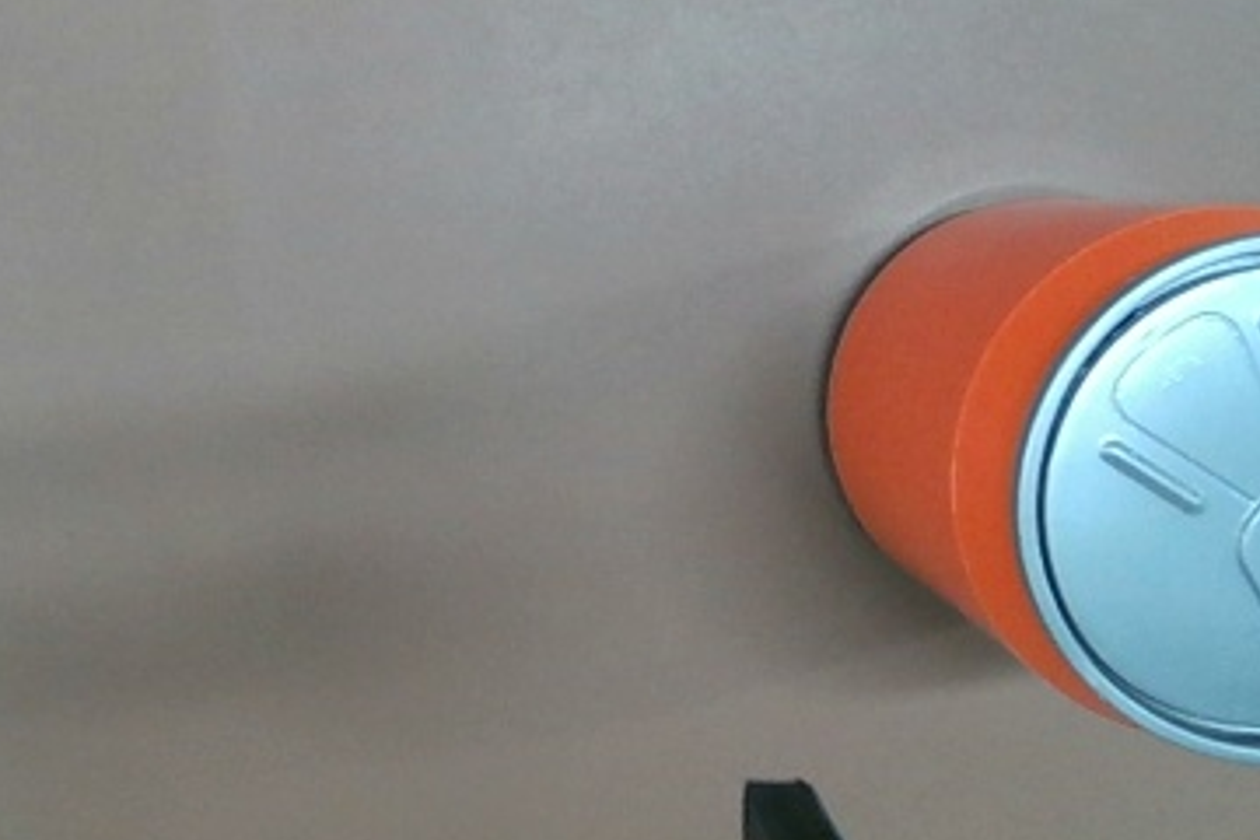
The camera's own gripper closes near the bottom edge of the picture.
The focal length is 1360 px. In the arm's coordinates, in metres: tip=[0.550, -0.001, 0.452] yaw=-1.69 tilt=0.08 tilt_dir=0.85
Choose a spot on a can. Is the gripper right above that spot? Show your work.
Can: pixel (1149, 488)
Going straight down, the gripper lands at: (466, 369)
Gap right in the image: about 0.216 m
Gap up in the image: about -0.013 m
Image right, in the arm's axes = (cos(yaw), sin(yaw)) = (cos(-1.69), sin(-1.69)) = (-0.119, -0.993)
Image up, in the arm's axes = (-sin(yaw), cos(yaw)) = (0.993, -0.119)
Move = gap right * image right + gap up * image up = 0.216 * (-0.119, -0.993) + (-0.013) * (0.993, -0.119) = (-0.039, -0.213) m
New position = tip + move = (0.550, -0.001) + (-0.039, -0.213) = (0.511, -0.214) m
Distance to move = sqrt((-0.039)^2 + (-0.213)^2) = 0.217 m
Lined up (within 0.02 m)? 0.217 >= 0.02, so no
